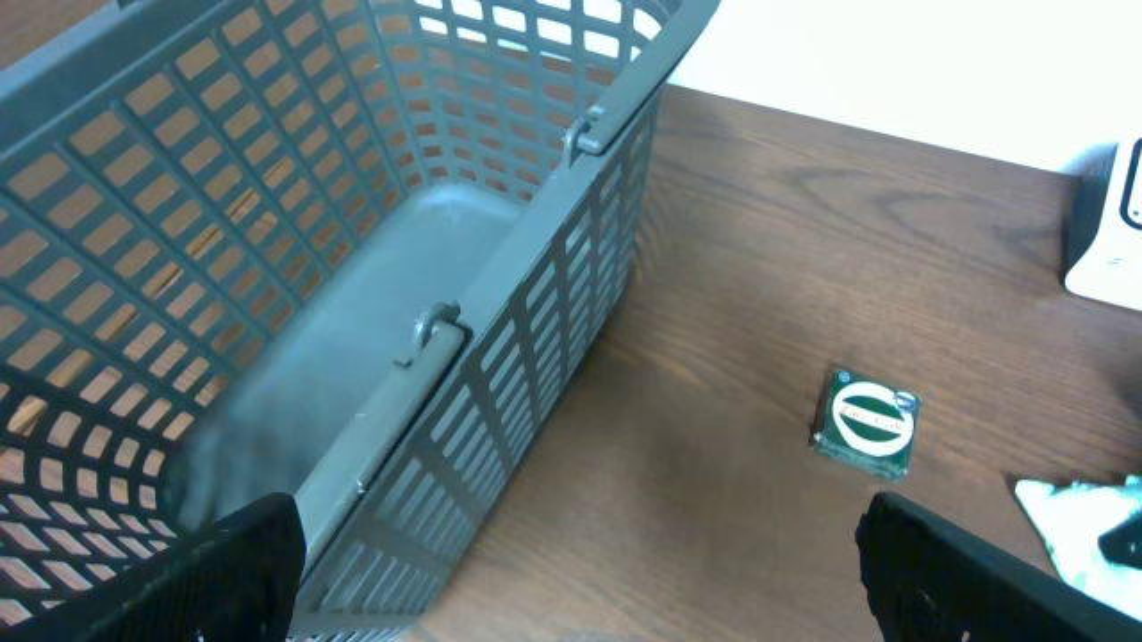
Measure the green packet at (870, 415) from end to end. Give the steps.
True span ≈ 6.3 cm
Edge pixels: (853, 464), (882, 384)
Apparent span = √((882 - 853)² + (464 - 384)²) = 85 px
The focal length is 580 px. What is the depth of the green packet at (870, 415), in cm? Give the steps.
Depth = focal length · true span / apparent span = 580 · 6.3 / 85 = 43.0 cm
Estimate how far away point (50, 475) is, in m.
0.339
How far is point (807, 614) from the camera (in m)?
0.378
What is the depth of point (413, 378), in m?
0.175
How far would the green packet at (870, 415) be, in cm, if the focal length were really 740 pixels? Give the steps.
Depth = focal length · true span / apparent span = 740 · 6.3 / 85 = 54.8 cm
